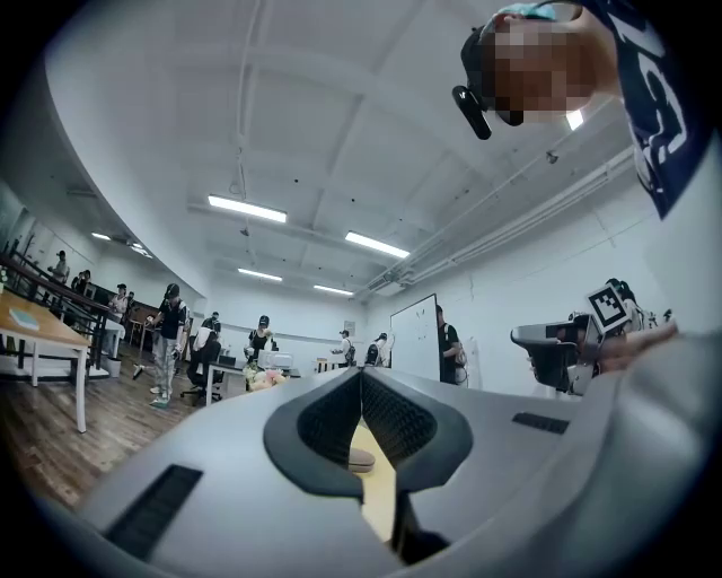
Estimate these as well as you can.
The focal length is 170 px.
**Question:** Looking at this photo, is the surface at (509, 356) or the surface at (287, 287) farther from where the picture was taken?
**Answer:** the surface at (287, 287)

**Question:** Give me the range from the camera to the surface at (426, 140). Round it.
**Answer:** 2.0 m

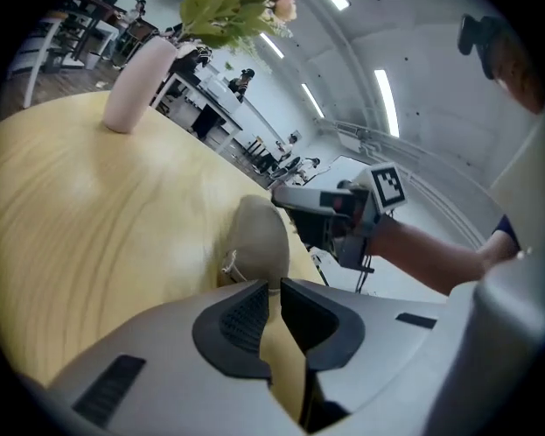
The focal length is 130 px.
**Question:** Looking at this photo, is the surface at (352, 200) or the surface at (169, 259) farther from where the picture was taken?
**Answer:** the surface at (352, 200)

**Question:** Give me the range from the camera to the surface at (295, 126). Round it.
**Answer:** 4.8 m

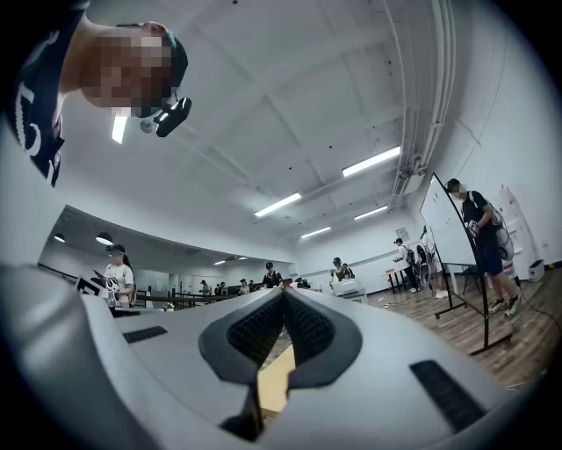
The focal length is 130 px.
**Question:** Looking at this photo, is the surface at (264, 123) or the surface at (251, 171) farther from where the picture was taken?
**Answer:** the surface at (251, 171)

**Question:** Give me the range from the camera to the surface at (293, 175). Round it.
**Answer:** 3.5 m

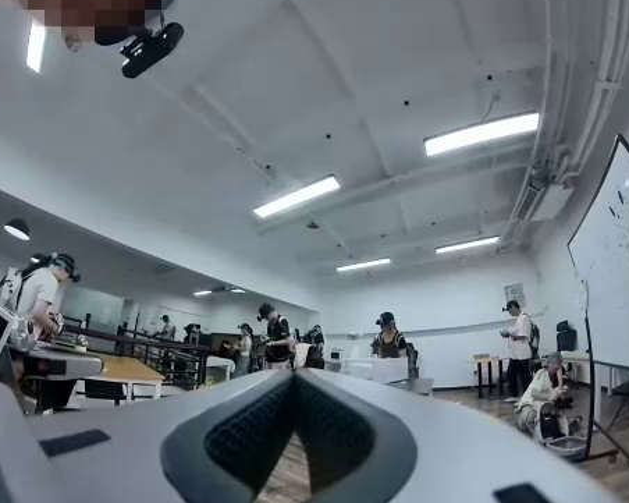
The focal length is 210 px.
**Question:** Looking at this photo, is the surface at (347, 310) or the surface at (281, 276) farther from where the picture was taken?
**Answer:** the surface at (347, 310)

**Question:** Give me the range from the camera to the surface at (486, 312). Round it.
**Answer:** 4.1 m

